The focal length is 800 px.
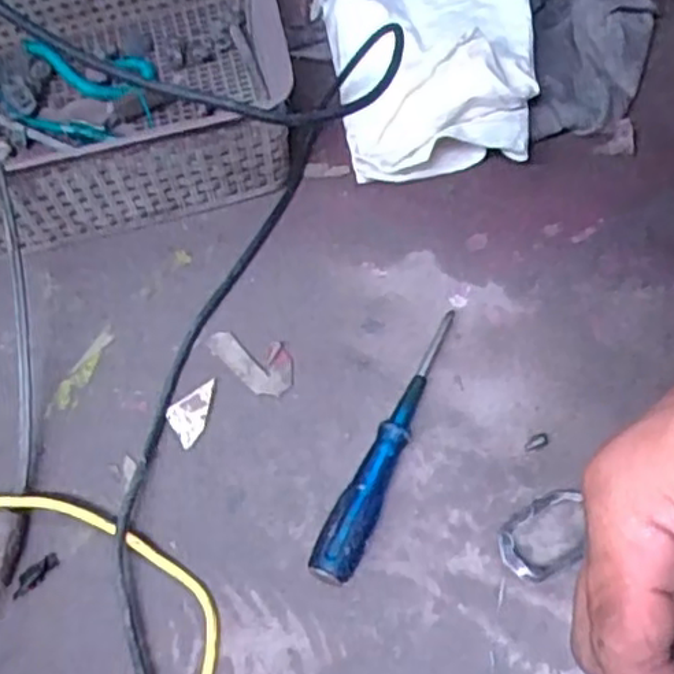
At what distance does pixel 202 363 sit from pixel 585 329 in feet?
0.871

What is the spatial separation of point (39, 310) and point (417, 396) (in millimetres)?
285

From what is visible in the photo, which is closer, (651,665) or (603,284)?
(651,665)

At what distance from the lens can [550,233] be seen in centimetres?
58.4

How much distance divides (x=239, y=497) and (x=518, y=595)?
179mm

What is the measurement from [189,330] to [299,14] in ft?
0.989

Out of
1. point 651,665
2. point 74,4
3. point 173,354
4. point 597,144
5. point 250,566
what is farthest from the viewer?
point 74,4

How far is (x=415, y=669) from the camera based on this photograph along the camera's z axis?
0.444 metres

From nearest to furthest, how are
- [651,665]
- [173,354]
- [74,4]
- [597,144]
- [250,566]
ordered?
[651,665], [250,566], [173,354], [597,144], [74,4]

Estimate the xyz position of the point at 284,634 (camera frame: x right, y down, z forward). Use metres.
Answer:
(-0.030, 0.172, 0.461)

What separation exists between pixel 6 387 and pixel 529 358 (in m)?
0.356

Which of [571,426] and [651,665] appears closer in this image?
[651,665]

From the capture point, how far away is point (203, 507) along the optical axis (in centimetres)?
50.5

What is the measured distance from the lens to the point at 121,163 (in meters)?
0.558

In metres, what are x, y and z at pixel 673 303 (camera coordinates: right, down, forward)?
(0.232, -0.023, 0.545)

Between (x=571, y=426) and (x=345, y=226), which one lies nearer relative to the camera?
(x=571, y=426)

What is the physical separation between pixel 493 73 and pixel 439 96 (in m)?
0.042

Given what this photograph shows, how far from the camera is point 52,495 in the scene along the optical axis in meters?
0.511

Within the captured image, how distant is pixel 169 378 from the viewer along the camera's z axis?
55.5 centimetres

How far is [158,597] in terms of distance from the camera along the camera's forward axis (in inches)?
18.74

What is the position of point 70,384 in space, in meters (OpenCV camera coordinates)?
(-0.185, 0.033, 0.560)

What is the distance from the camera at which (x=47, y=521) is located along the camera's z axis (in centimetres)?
50.1

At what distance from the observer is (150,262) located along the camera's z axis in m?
0.600
